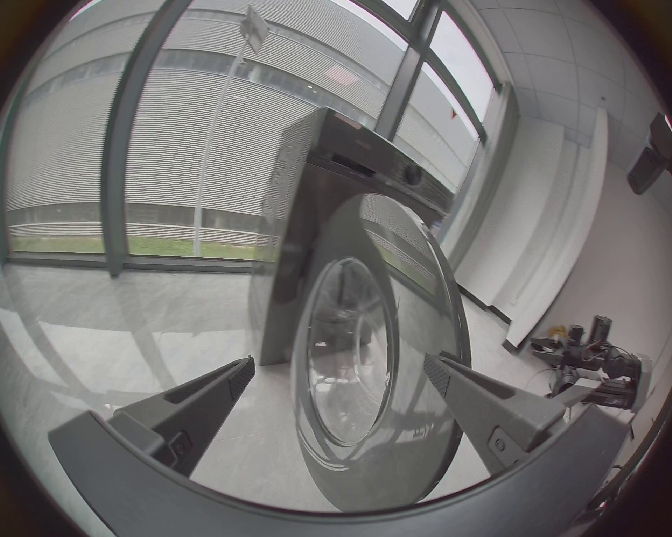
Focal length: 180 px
What's the distance to the spot at pixel x=338, y=185 from the camera position, in millimeters? Number only. -> 378
Is the spot at pixel x=189, y=149 set back farther from the camera than the spot at pixel x=267, y=264? -> yes
Estimate how far from the lens the spot at pixel x=425, y=152 is. I need it in millimeters. Number only. -> 1282
Estimate depth: the spot at pixel x=226, y=295. I need it in millimeters. Number only. -> 882
Tell me how far it is between the spot at pixel x=338, y=185 and the spot at pixel x=425, y=152. I need it in millimeters. Number only. -> 1421
Guess how far the spot at pixel x=224, y=295 is from the lens. I need it in millimeters. Number only. -> 881
What's the distance to the spot at pixel x=493, y=304 from the camera position, in millimeters? Number only. -> 2181
The spot at pixel x=189, y=149 and the spot at pixel x=224, y=295: distance, in millimeters? Number only. -> 793
